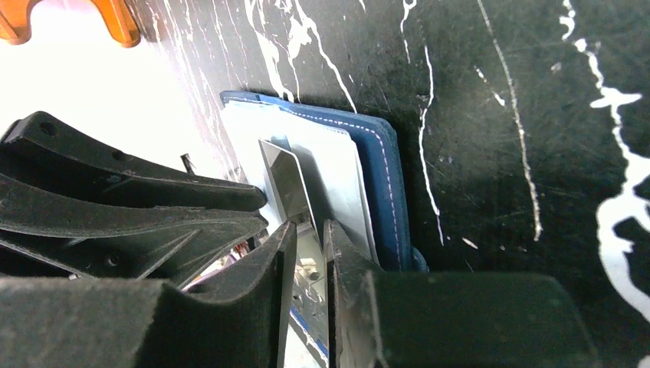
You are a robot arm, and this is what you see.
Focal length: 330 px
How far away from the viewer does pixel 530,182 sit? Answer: 2.6 inches
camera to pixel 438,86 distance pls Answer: 3.0 inches
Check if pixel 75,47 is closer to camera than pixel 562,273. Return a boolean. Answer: False
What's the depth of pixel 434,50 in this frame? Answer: 2.8 inches
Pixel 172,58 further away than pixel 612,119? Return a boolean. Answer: True
